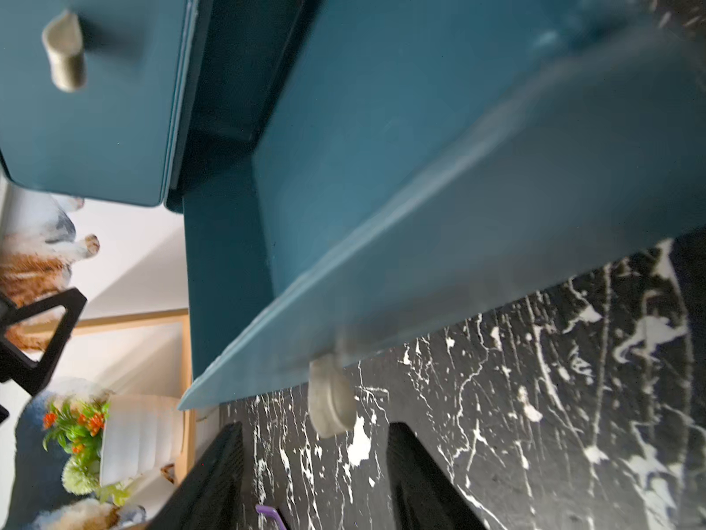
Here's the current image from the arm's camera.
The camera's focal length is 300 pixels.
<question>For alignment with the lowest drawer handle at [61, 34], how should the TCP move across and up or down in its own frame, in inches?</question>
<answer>The gripper should go 3.2 in left and 4.3 in up.</answer>
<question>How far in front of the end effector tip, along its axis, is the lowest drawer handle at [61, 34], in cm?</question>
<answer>Roughly 5.2 cm ahead of the tips.</answer>
